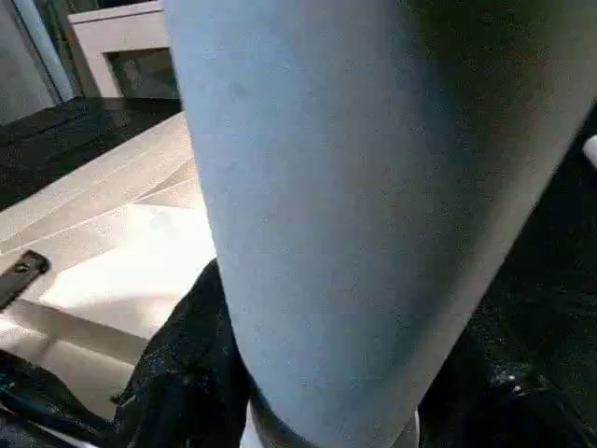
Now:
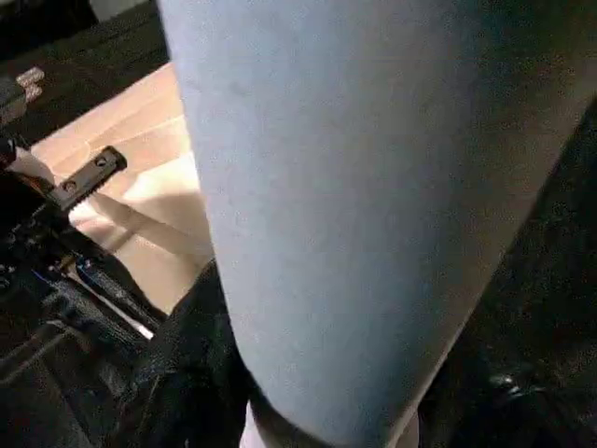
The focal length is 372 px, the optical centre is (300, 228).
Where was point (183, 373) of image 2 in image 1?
on the gripper
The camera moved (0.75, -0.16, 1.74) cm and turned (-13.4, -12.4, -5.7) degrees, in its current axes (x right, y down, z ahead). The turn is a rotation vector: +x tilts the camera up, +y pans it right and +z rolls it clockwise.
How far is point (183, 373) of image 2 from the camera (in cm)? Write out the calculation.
In image 1: it moves with the camera, so can't triangulate
Depth ≈ 7.1 cm
